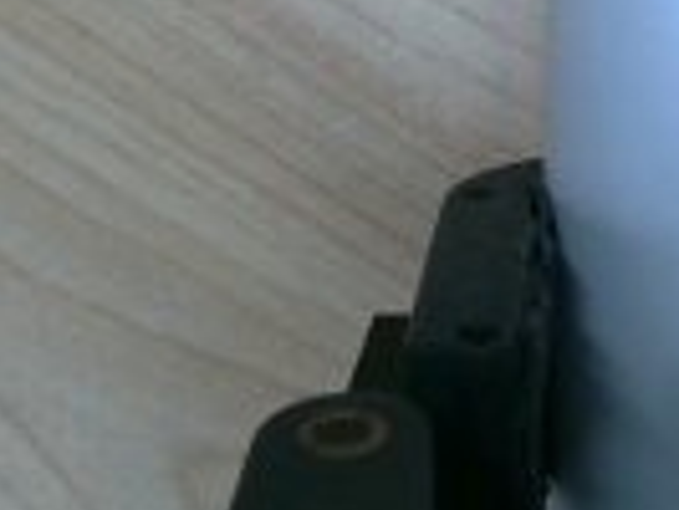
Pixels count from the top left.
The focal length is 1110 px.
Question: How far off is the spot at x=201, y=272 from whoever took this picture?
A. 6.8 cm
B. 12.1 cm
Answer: B. 12.1 cm

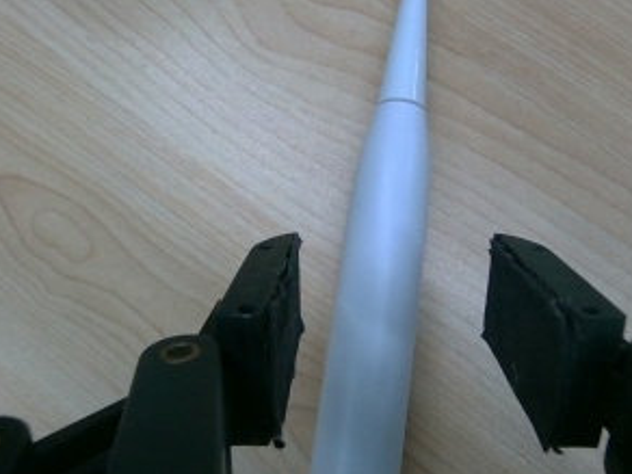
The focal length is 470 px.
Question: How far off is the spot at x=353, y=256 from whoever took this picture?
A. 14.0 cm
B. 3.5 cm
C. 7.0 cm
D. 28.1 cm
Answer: A. 14.0 cm

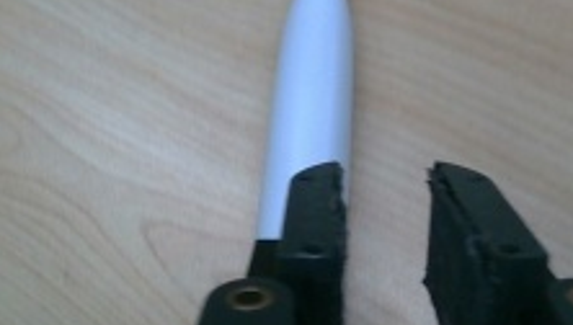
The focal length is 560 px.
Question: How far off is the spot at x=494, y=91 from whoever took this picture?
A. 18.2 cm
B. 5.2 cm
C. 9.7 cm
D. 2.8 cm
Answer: A. 18.2 cm

